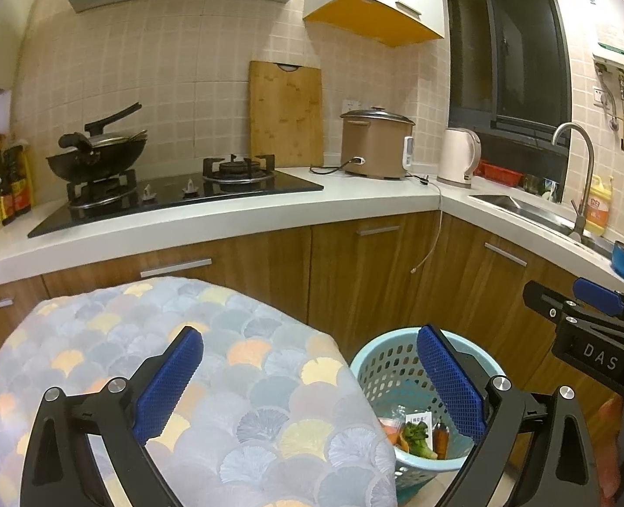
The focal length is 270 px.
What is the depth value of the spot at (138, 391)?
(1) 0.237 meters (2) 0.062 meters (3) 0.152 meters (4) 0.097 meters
2
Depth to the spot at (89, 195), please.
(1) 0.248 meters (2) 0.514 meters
2
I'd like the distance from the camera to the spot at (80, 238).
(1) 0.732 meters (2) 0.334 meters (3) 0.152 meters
2
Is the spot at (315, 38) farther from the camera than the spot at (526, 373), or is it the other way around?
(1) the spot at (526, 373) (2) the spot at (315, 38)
2
